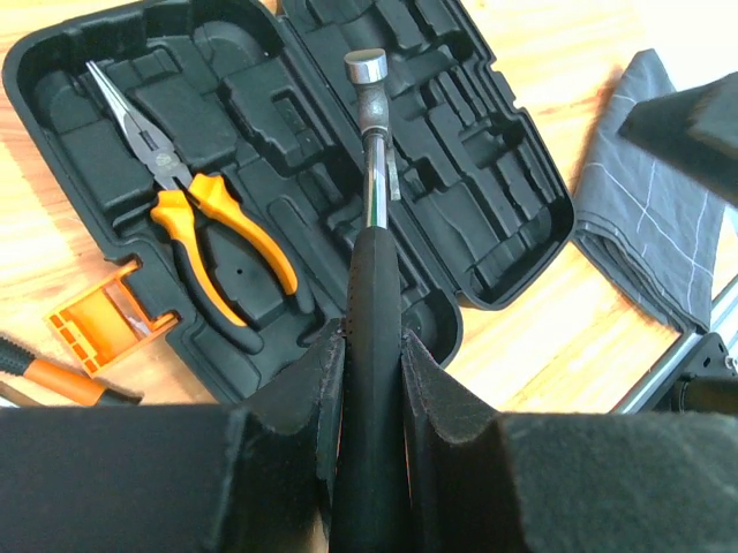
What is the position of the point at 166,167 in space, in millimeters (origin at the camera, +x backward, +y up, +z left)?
(-224, 56, 105)

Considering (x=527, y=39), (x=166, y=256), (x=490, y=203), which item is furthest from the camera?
(x=527, y=39)

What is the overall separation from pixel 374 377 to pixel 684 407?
41.5cm

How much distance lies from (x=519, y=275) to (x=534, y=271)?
0.012m

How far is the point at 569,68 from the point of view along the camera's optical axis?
446 mm

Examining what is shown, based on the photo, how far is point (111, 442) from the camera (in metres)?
0.032

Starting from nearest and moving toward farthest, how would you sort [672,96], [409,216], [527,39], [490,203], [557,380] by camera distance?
[672,96], [409,216], [490,203], [557,380], [527,39]

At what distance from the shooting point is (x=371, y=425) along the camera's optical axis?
99 mm

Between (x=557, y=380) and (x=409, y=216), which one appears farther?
(x=557, y=380)

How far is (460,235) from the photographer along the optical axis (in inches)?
12.59

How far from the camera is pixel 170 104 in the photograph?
0.227m

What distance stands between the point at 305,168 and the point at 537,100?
0.838ft

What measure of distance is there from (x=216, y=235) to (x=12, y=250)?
0.091 meters

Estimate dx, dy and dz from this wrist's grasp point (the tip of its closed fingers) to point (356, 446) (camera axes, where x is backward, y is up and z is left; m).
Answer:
(0.053, -0.017, 0.003)

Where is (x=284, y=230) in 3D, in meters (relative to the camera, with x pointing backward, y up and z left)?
(-0.266, 0.029, 0.054)

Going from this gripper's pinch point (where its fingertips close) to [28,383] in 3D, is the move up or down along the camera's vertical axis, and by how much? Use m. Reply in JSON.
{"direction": "down", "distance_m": 0.028}

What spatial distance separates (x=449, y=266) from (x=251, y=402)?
8.60 inches

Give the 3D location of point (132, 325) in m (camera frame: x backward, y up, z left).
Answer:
(-0.223, -0.022, 0.122)

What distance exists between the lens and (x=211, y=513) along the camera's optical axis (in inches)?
1.23

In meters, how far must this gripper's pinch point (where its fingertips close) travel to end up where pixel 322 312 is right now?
0.110

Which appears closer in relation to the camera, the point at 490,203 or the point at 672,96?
the point at 672,96

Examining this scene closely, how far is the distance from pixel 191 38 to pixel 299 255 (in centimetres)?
13.9

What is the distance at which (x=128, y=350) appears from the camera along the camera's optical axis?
8.32 inches

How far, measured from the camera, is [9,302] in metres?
0.204

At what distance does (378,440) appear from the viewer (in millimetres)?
97

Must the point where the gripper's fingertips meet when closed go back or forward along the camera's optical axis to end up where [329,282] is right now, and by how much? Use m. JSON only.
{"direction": "forward", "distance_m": 0.118}

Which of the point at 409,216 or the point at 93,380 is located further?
the point at 409,216
